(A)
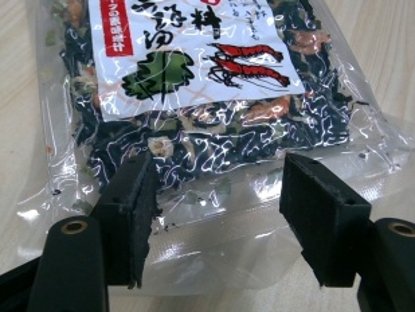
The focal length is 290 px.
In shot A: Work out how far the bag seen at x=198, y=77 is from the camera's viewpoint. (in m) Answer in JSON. {"value_m": 0.146}
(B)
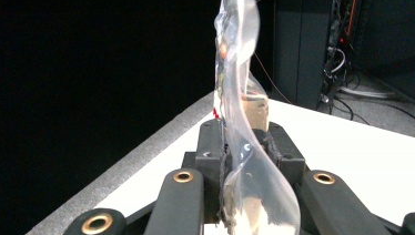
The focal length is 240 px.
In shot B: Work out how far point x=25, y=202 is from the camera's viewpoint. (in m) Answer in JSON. {"value_m": 0.791}
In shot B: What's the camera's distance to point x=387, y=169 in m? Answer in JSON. {"value_m": 0.301}
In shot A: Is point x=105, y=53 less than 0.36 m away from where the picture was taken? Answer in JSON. {"value": true}
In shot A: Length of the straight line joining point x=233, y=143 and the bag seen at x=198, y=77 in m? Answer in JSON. {"value_m": 0.038}
